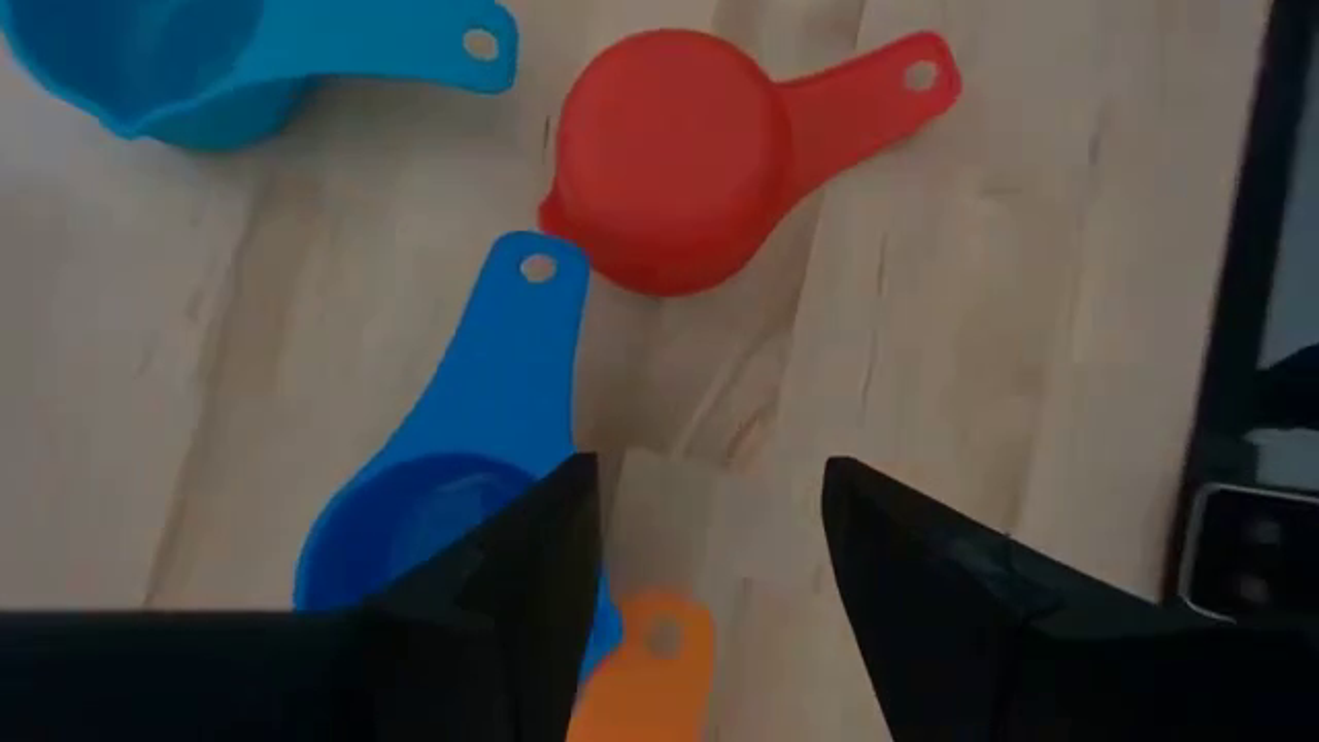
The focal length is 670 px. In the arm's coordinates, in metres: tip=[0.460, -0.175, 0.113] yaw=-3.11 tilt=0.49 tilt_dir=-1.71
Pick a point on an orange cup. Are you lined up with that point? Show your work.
Orange cup: at (644, 664)
Going straight down, the gripper lands at: (668, 482)
Gap right in the picture ≈ -0.008 m
Gap up in the picture ≈ -0.056 m
Picture right, in the arm's axes = (cos(yaw), sin(yaw)) = (cos(-3.11), sin(-3.11)) = (-1.000, -0.032)
Picture up, in the arm's axes = (-sin(yaw), cos(yaw)) = (0.032, -1.000)
Move = gap right · picture right + gap up · picture up = -0.008 · (-1.000, -0.032) + (-0.056) · (0.032, -1.000) = (0.006, 0.056) m
New position = tip + move = (0.460, -0.175) + (0.006, 0.056) = (0.466, -0.119) m
Distance to move = √(0.006² + 0.056²) = 0.056 m
Lined up (within 0.02 m)? 0.056 ≥ 0.02, so no
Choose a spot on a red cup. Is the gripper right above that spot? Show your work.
Red cup: at (670, 159)
Going straight down, the gripper lands at: (668, 482)
Gap right in the picture ≈ -0.002 m
Gap up in the picture ≈ 0.086 m
Picture right, in the arm's axes = (cos(yaw), sin(yaw)) = (cos(-3.11), sin(-3.11)) = (-1.000, -0.032)
Picture up, in the arm's axes = (-sin(yaw), cos(yaw)) = (0.032, -1.000)
Move = gap right · picture right + gap up · picture up = -0.002 · (-1.000, -0.032) + 0.086 · (0.032, -1.000) = (0.005, -0.086) m
New position = tip + move = (0.460, -0.175) + (0.005, -0.086) = (0.465, -0.261) m
Distance to move = √(0.005² + (-0.086)²) = 0.086 m
Lined up (within 0.02 m)? 0.086 ≥ 0.02, so no
